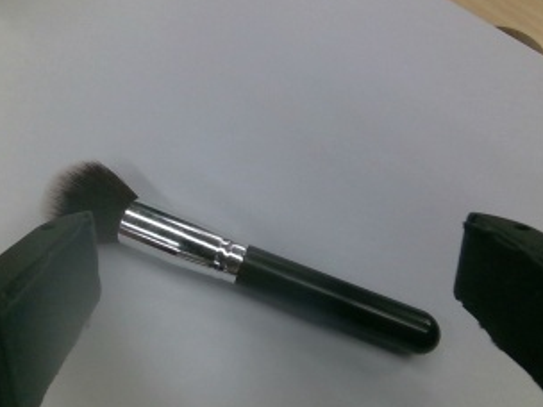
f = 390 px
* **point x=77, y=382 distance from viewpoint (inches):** 5
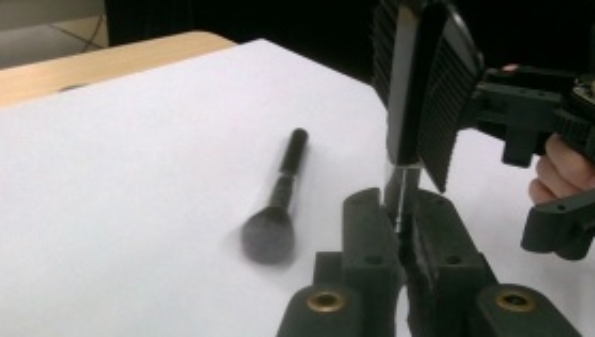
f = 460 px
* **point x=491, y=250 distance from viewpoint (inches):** 14
